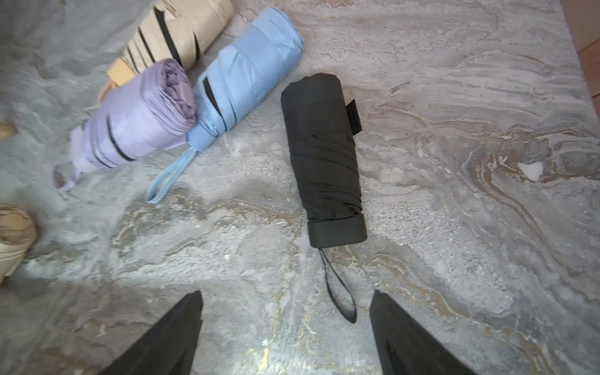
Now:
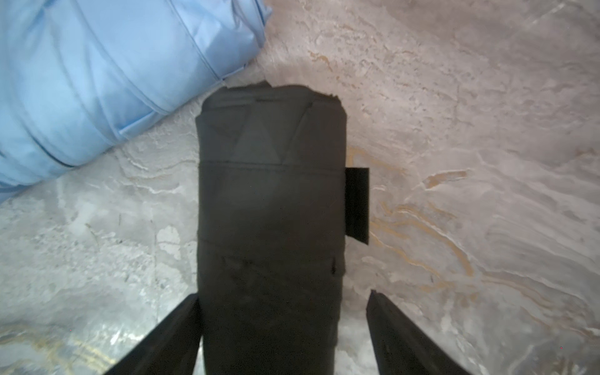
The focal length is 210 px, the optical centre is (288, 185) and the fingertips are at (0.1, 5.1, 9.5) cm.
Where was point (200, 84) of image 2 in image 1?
[282, 74]
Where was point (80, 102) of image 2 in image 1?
[248, 86]
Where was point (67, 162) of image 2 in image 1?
[237, 117]
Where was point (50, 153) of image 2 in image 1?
[235, 113]
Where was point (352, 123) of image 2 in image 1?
[348, 76]
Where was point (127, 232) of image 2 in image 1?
[257, 150]
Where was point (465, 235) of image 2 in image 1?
[418, 109]
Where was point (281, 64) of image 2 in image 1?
[309, 62]
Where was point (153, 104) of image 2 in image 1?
[267, 85]
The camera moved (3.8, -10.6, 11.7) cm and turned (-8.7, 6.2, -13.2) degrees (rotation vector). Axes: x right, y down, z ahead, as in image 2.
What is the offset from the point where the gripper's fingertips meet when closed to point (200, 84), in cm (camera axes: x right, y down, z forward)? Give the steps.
Same point in image 1: (282, 74)
Lens distortion: small
Corrected for the turn = (282, 74) rotated by (8.7, -6.2, 13.2) degrees = (290, 28)
Disparity in x = 290 − 200 = 90 px
Pixels from centre = 290 − 288 = 2 px
Depth = (focal length × move right − pixels from centre × move ahead) ÷ disparity = (210 × 3.8 − 2 × 11.7) ÷ 90 = (798 − 23.4) ÷ 90 = 774.6 ÷ 90 = 8.6 cm
Right of the camera ≈ -3.6 cm
Down from the camera ≈ -3.9 cm
Offset = (right, down, depth) − fingertips = (-3.6, -3.9, 8.6) − (0.1, 5.1, 9.5) = (-3.7, -9.0, -0.9) cm
Between the fingers? no
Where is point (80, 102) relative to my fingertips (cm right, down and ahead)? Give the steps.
Same point in image 1: (248, 86)
Lens distortion: small
Corrected for the turn = (248, 86) rotated by (8.7, -6.2, 13.2) degrees = (250, 31)
Disparity in x = 250 − 80 = 170 px
Pixels from centre = 250 − 288 = -38 px
Depth = (focal length × move right − pixels from centre × move ahead) ÷ disparity = (210 × 3.8 − (-38) × 11.7) ÷ 170 = (798 − (-444.6)) ÷ 170 = 1242.6 ÷ 170 = 7.3 cm
Right of the camera ≈ -7.2 cm
Down from the camera ≈ -2.7 cm
Offset = (right, down, depth) − fingertips = (-7.2, -2.7, 7.3) − (0.1, 5.1, 9.5) = (-7.3, -7.8, -2.2) cm
Between the fingers? no
